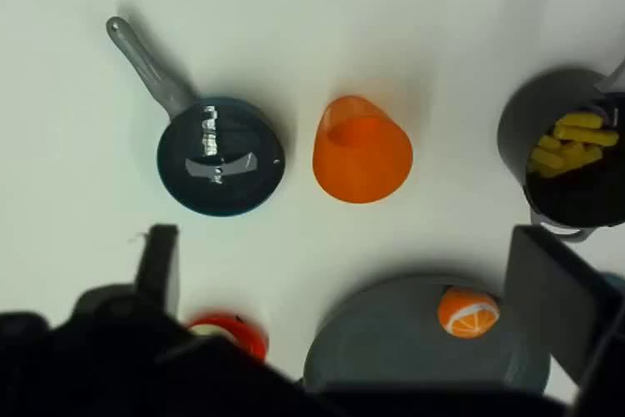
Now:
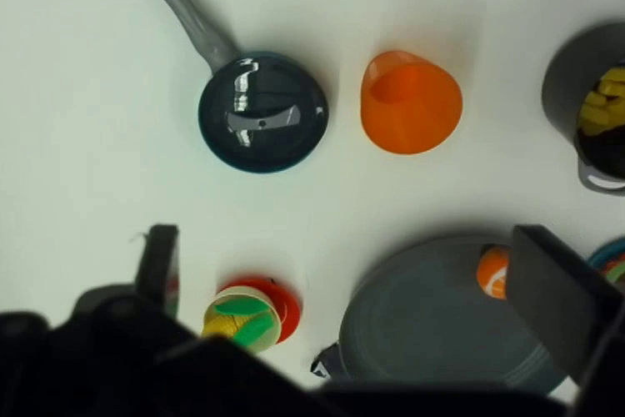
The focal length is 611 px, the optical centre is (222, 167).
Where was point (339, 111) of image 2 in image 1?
[296, 157]
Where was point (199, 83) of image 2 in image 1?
[157, 129]
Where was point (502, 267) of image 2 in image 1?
[462, 307]
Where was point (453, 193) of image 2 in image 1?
[414, 233]
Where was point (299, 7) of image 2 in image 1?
[254, 55]
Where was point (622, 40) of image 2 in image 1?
[573, 87]
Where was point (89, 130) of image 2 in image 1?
[51, 173]
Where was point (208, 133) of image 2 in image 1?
[167, 177]
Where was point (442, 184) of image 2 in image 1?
[402, 225]
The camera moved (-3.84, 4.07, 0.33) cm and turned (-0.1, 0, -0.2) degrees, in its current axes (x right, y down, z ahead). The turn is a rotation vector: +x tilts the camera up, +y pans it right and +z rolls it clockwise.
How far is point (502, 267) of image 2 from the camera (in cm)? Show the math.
Match in image 1: (462, 307)
Lens distortion: small
With the camera's turn undone = (462, 307) rotated by (0.1, 0, 0.2) degrees = (461, 307)
Disparity in x = 461 - 502 = -41 px
Pixels from centre = 461 - 222 = 239 px
Depth = (focal length * move right - pixels from centre * move ahead) / disparity = (611 * (-3.84) - 239 * 0.33) / (-41) = (-2346.24 - 78.87) / (-41) = -2425.11 / (-41) = 59.1 cm
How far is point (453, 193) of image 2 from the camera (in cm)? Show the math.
Match in image 1: (414, 233)
Lens distortion: small
With the camera's turn undone = (414, 233) rotated by (0.1, 0, 0.2) degrees = (414, 233)
Disparity in y = 233 - 193 = 40 px
Pixels from centre = 233 - 167 = 66 px
Depth = (focal length * move down - pixels from centre * move ahead) / disparity = (611 * 4.07 - 66 * 0.33) / 40 = (2486.77 - 21.78) / 40 = 2464.99 / 40 = 61.6 cm
